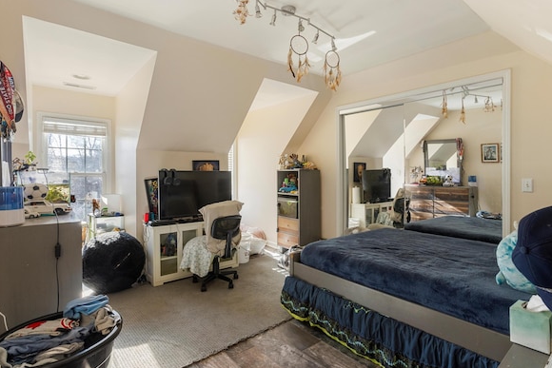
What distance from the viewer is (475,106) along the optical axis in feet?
10.3

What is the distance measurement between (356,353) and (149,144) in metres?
3.20

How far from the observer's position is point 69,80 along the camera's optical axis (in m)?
3.67

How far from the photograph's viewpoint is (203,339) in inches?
90.1

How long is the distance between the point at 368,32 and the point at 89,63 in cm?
289

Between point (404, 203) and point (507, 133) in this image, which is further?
point (404, 203)

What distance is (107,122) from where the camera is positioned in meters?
4.35

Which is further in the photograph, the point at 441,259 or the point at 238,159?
the point at 238,159

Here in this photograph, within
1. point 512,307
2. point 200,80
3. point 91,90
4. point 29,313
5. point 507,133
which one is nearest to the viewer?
point 512,307

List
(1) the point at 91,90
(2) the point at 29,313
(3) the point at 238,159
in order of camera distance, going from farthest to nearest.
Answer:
(3) the point at 238,159 > (1) the point at 91,90 > (2) the point at 29,313

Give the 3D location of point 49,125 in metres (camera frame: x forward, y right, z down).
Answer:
(3.95, -3.04, -0.78)

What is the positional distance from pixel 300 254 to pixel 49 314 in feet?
6.04

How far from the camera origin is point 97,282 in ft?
10.1

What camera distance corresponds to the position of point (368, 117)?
4081 mm

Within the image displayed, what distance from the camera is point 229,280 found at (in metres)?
3.32

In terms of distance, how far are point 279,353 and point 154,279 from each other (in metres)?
1.90

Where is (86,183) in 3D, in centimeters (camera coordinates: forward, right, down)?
(426, -274, -1)

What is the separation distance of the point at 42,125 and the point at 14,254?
9.68ft

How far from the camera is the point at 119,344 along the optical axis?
2222mm

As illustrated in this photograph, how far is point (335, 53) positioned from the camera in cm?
325

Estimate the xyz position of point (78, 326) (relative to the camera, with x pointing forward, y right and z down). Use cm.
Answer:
(148, -100, 72)

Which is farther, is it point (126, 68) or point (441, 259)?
point (126, 68)

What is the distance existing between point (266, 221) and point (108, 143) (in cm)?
274
